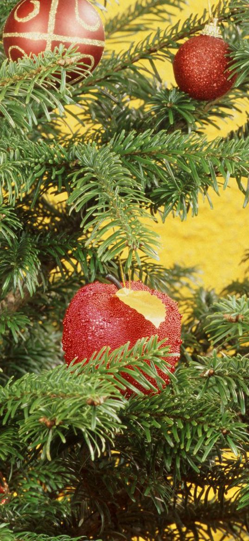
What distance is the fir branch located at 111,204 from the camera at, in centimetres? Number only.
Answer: 54
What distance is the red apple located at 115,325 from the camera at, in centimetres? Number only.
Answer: 56
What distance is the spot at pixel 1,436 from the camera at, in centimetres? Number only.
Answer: 53
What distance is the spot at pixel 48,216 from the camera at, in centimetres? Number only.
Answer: 73
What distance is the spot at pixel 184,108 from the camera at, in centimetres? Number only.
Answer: 67
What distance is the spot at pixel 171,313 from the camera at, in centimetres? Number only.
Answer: 58
